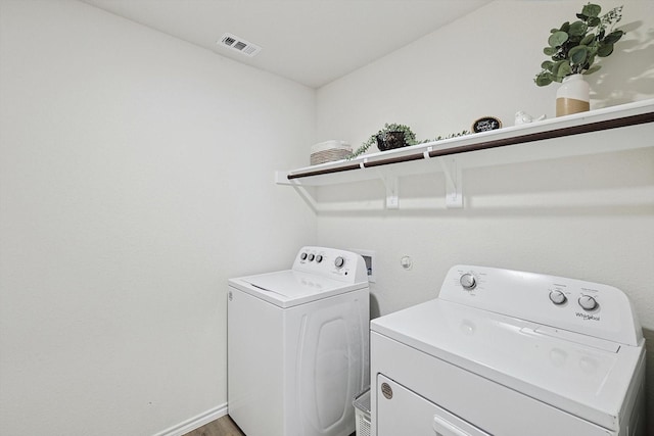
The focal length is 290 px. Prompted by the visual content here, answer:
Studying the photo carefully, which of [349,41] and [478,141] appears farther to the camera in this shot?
[349,41]

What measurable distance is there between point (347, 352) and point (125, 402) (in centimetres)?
123

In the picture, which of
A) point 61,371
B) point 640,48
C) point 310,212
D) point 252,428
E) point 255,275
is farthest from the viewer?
point 310,212

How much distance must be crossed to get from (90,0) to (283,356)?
201cm

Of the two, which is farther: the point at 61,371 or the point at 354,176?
the point at 354,176

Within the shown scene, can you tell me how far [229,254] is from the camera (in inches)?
77.9

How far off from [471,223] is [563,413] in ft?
3.24

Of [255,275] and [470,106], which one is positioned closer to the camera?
[470,106]

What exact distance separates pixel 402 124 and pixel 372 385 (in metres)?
1.48

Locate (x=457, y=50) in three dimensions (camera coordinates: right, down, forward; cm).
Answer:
(71, -92, 161)

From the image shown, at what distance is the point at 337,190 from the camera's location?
7.57ft

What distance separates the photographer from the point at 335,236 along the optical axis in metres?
2.31

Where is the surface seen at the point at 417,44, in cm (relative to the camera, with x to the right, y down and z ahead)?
(55, -106, 179)

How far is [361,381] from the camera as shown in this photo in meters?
1.79

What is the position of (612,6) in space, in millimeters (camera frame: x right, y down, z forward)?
(1122, -831, 1158)

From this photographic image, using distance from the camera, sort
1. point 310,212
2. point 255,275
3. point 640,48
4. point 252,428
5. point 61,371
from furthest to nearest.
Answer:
point 310,212, point 255,275, point 252,428, point 61,371, point 640,48

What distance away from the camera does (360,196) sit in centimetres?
212

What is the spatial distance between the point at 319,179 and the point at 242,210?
2.08ft

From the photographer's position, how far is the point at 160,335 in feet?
5.59

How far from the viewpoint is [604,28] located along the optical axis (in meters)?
1.11

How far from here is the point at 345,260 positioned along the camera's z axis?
186 cm

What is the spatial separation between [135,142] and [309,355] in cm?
149

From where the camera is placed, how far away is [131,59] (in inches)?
63.7
